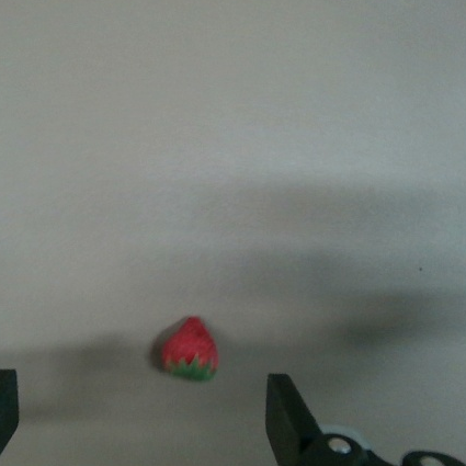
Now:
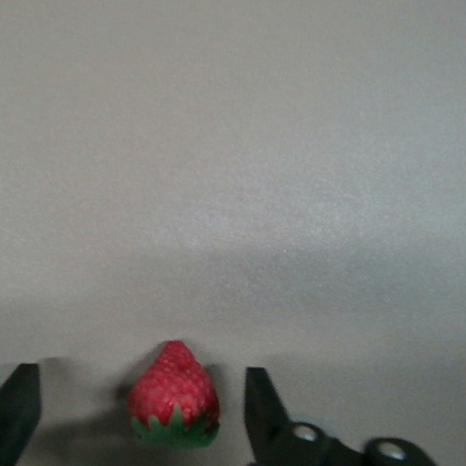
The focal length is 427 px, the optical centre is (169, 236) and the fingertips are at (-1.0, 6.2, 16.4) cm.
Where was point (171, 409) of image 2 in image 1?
[192, 356]
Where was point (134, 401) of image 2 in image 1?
[167, 351]
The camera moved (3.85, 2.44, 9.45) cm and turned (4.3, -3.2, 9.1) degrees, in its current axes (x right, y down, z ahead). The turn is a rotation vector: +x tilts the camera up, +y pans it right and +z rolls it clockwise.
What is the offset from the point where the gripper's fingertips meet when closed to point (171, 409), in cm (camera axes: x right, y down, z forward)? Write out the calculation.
In image 1: (192, 356)
Lens distortion: small
With the camera's turn undone = (192, 356) rotated by (-4.3, 3.2, -9.1) degrees = (239, 385)
Parallax in x = 239 - 171 = 68 px
Pixels from centre = 239 - 169 = 70 px
Depth = (focal length × move right - pixels from centre × move ahead) / parallax = (427 × 3.85 - 70 × 9.45) / 68 = (1643.95 - 661.5) / 68 = 982.45 / 68 = 14.4 cm
Right of the camera = (x - centre x) × depth / focal length = (171 - 169) × 14.4 / 427 = 0.1 cm
Down from the camera = (y - centre y) × depth / focal length = (409 - 236) × 14.4 / 427 = 5.8 cm
From the fingertips = (right, down, depth) - fingertips = (0.1, 5.8, 14.4) - (-1.0, 6.2, 16.4) = (1.1, -0.4, -2.0) cm
If I closed now, would that point be between the fingertips? yes
